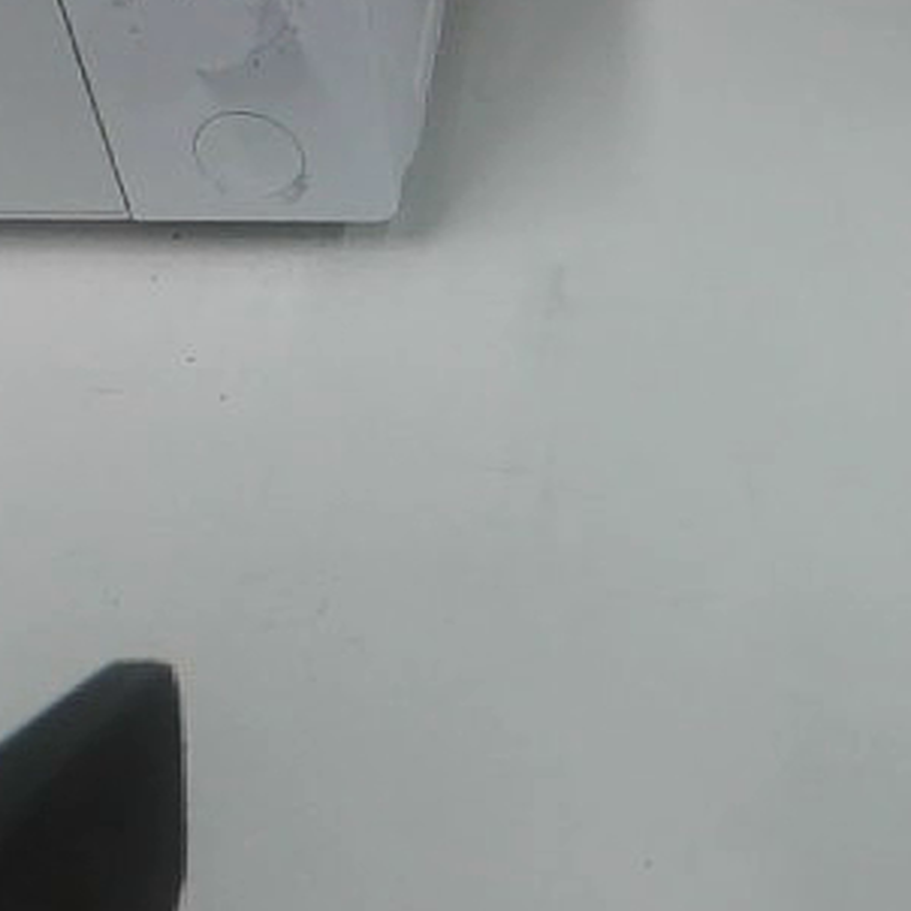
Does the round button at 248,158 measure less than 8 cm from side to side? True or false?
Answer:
True.
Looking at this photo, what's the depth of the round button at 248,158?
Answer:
Around 49.5 cm.
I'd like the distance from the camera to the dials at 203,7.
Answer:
Around 43.7 cm.
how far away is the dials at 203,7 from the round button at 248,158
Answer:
Around 6.8 cm.
